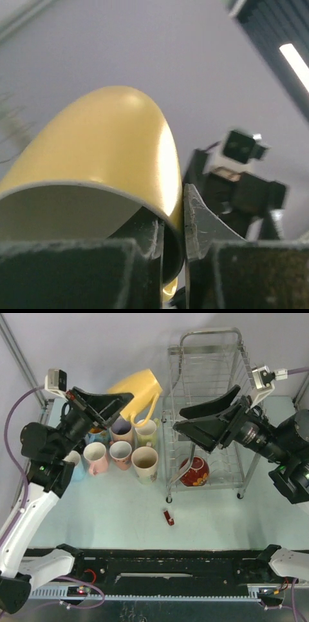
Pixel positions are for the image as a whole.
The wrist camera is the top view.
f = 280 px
farther from viewpoint the yellow cup at [94, 144] vs the point at [304, 164]: point at [304, 164]
deeper of the point at [205, 22] and the point at [149, 137]: point at [205, 22]
the point at [267, 211] distance from lens (inches): 11.6
